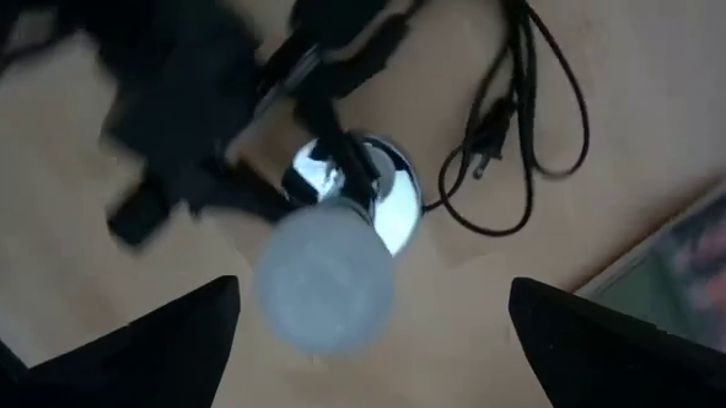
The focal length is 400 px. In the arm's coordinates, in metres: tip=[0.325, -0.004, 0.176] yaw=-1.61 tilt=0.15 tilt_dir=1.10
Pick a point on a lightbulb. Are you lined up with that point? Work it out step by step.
Lightbulb: pixel (323, 277)
Where the gripper would land: (385, 175)
Offset right in the image ≈ -0.020 m
Offset up in the image ≈ -0.017 m
Image right, in the arm's axes = (cos(yaw), sin(yaw)) = (cos(-1.61), sin(-1.61)) = (-0.039, -0.999)
Image up, in the arm's axes = (-sin(yaw), cos(yaw)) = (0.999, -0.039)
Move = offset right × image right + offset up × image up = -0.020 × (-0.039, -0.999) + (-0.017) × (0.999, -0.039) = (-0.016, 0.021) m
Goal = tip + move = (0.325, -0.004) + (-0.016, 0.021) = (0.309, 0.017) m
Length of the move = √((-0.016)² + 0.021²) = 0.026 m
Lined up (within 0.02 m)? 0.026 ≥ 0.02, so no
